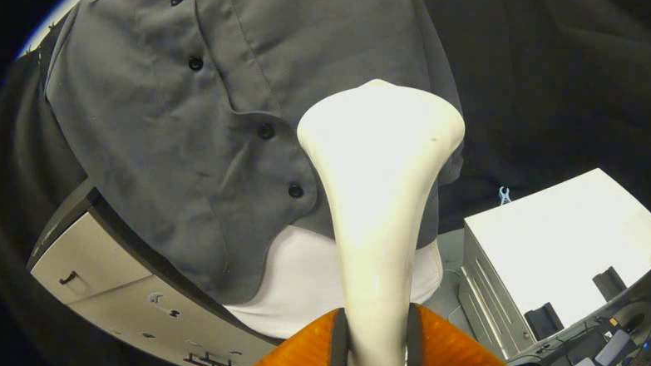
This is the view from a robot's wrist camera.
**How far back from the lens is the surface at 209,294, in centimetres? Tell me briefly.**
Seen from the camera, the surface at 209,294 lies at a depth of 35.7 cm.

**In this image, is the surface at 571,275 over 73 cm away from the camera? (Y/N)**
N.

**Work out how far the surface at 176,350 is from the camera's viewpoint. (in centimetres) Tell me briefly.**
In camera coordinates, the surface at 176,350 has a depth of 56.4 cm.

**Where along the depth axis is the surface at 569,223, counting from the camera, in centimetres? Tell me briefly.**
From the lens, the surface at 569,223 is about 48.3 cm away.

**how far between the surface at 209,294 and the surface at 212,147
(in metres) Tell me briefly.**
The surface at 209,294 and the surface at 212,147 are 0.260 m apart.

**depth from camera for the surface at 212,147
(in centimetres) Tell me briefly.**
The range from the camera to the surface at 212,147 is 25.7 cm.

